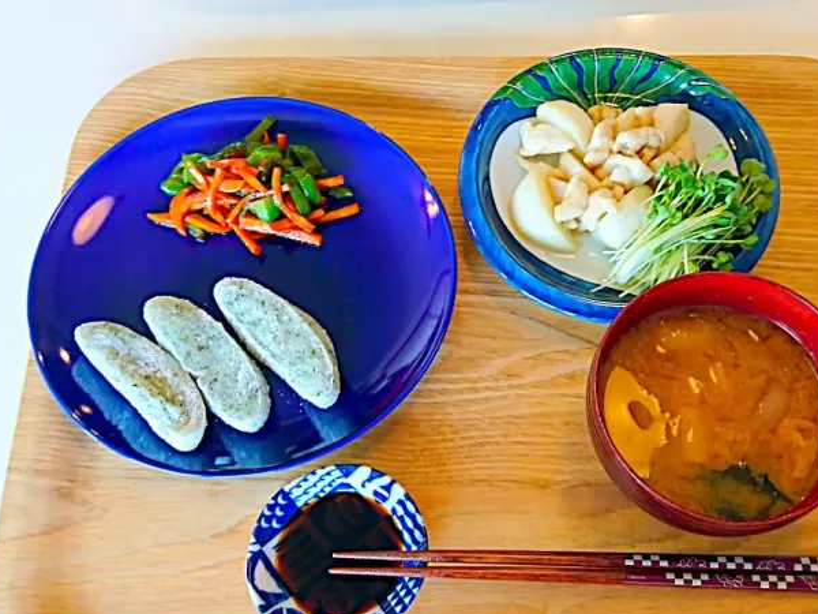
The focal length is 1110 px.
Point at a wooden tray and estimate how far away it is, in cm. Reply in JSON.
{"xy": [535, 482], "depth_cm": 50.1}
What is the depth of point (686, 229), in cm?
49.1
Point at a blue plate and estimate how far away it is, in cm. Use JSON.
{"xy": [330, 281], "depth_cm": 53.7}
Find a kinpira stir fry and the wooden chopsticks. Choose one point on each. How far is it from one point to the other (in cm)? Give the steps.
Kinpira stir fry: pixel (255, 193), depth ~ 53.7 cm
Wooden chopsticks: pixel (610, 566), depth ~ 47.5 cm
Offset across the image ~ 23.6 cm
Depth offset = 53.7 - 47.5 = 6.2 cm
Straight-line distance = sqrt(offset across the image**2 + depth offset**2) = sqrt(23.6**2 + 6.2**2) = 24.4 cm
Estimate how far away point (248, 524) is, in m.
0.493
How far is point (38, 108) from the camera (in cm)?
61.6
